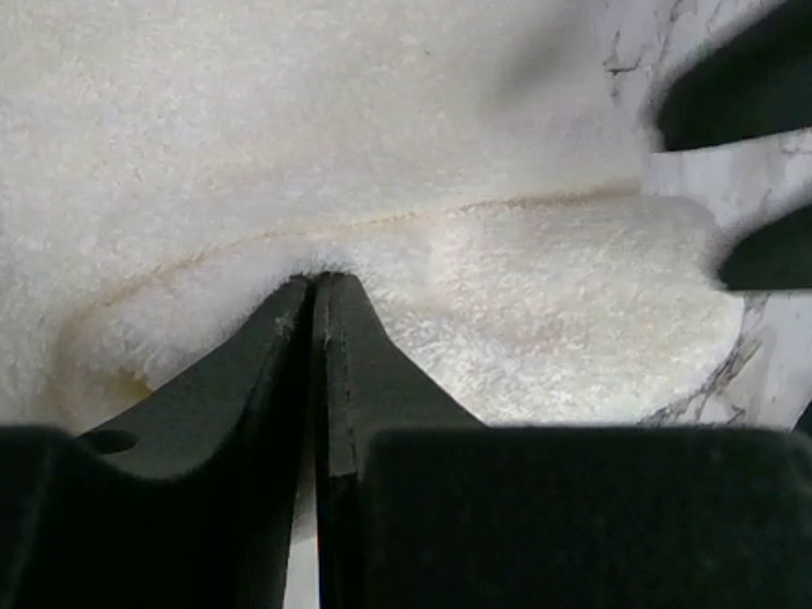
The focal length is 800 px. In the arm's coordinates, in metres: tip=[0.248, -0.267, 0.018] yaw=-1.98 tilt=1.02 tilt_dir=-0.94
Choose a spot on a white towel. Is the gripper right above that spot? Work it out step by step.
White towel: at (262, 15)
Spot straight below the gripper: (308, 289)
Error right in the image ≈ -0.011 m
Error up in the image ≈ 0.050 m
Image right, in the arm's axes = (cos(yaw), sin(yaw)) = (cos(-1.98), sin(-1.98)) = (-0.398, -0.917)
Image up, in the arm's axes = (-sin(yaw), cos(yaw)) = (0.917, -0.398)
Move = error right × image right + error up × image up = -0.011 × (-0.398, -0.917) + 0.050 × (0.917, -0.398) = (0.050, -0.010) m
Goal = tip + move = (0.248, -0.267) + (0.050, -0.010) = (0.298, -0.277) m
Length of the move = √(0.050² + (-0.010)²) = 0.051 m
Lined up (within 0.02 m)? 0.051 ≥ 0.02, so no
